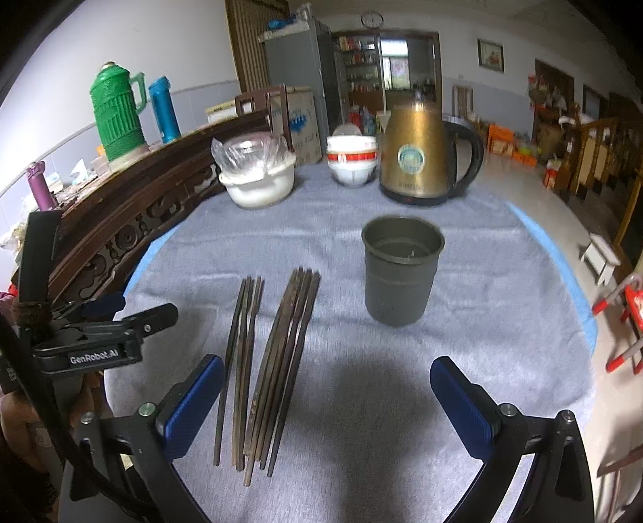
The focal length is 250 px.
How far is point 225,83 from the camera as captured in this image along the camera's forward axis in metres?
1.772

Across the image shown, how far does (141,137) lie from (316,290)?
639 mm

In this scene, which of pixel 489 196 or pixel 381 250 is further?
pixel 489 196

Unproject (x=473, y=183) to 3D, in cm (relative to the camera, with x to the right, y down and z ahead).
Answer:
(39.9, -21.7, 54.8)

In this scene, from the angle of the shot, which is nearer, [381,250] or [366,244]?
[366,244]

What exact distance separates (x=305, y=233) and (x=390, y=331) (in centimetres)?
23.7

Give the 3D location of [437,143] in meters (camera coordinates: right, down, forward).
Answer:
(0.213, -0.226, 0.390)

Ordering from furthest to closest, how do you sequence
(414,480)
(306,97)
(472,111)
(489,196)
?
(472,111) > (306,97) > (489,196) > (414,480)

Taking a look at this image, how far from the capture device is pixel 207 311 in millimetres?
318

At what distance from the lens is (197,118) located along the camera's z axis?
5.227 ft

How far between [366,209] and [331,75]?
119.10 inches

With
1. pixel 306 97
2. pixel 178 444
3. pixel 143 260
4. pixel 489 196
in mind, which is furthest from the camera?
pixel 306 97

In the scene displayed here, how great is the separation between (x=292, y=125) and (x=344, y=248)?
1.874 m

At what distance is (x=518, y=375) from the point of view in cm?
18.5

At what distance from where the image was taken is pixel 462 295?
28.4 centimetres

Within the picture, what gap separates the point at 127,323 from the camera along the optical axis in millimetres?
115

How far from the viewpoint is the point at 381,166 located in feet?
1.617

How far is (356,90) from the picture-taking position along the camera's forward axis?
3660mm

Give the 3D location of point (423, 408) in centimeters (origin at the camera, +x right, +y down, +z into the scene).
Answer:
(9.6, 13.4, 18.7)

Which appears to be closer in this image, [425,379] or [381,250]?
[425,379]

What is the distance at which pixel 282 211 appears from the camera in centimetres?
51.3

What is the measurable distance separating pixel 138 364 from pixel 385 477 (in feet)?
1.088

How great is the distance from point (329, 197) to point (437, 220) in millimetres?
233
